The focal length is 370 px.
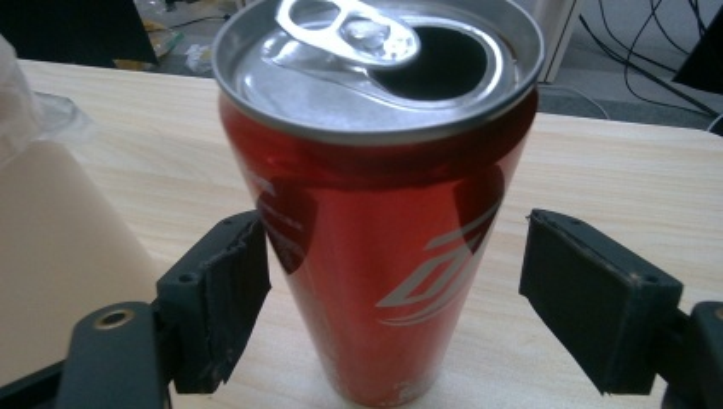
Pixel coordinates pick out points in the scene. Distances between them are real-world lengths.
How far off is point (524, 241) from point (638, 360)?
14.7 centimetres

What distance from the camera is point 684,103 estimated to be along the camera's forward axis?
50.85 inches

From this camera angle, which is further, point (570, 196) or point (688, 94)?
point (688, 94)

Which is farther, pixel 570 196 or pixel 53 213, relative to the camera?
pixel 570 196

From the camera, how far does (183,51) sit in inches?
64.46

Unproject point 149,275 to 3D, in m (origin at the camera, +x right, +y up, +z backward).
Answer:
(-0.085, -0.028, -0.148)

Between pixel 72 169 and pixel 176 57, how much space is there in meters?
1.781

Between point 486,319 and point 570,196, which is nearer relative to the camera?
point 486,319

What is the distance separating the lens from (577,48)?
154.5cm

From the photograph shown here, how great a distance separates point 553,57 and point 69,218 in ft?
5.136

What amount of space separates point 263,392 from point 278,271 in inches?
2.41

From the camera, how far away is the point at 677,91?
133.4 centimetres

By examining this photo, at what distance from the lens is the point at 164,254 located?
21.3 cm

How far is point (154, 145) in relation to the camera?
277mm

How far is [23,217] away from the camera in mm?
95

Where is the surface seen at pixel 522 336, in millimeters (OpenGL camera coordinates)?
(77, -62, -174)

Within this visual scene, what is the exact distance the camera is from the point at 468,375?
16.4cm

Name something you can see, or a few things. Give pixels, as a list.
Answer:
- red can (381,212)
